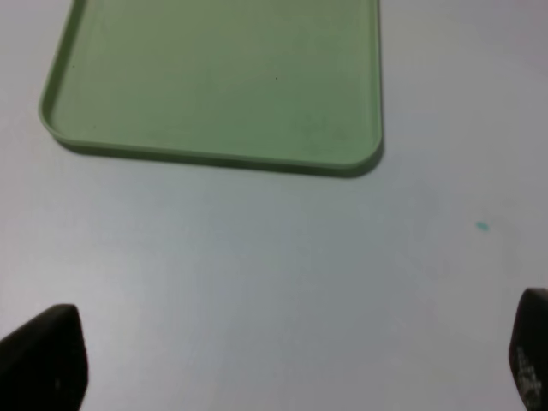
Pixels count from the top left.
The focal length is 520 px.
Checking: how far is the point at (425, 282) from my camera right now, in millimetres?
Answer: About 375 mm.
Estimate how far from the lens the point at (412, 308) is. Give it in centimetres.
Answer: About 36.5 cm.
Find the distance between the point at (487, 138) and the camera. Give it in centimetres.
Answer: About 43.7 cm.
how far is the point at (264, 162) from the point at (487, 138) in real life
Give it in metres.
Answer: About 0.190 m.
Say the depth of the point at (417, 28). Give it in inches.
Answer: About 19.2 in.
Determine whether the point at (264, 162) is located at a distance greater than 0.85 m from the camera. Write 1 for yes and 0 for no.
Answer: 0
